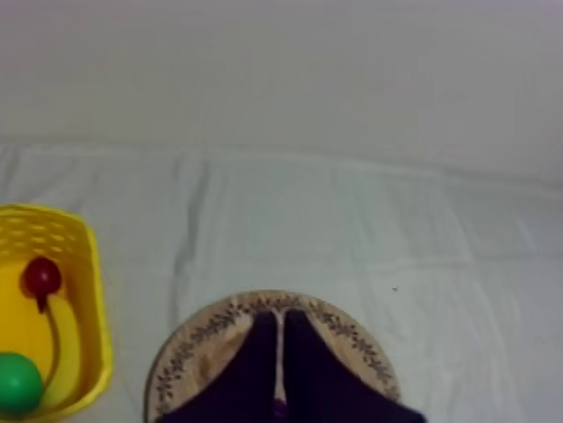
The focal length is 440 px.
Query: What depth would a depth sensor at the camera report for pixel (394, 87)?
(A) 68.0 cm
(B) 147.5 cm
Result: A
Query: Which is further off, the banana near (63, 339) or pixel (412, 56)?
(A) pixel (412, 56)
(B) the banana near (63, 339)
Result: A
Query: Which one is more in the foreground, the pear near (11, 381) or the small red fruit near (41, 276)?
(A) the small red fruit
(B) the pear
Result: B
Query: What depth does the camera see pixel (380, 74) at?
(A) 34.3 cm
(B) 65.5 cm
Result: B
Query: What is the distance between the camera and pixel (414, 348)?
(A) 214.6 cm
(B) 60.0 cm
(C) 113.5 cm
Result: B
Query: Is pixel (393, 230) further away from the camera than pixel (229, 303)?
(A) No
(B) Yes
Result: B
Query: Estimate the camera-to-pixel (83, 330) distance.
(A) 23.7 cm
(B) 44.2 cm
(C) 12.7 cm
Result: B
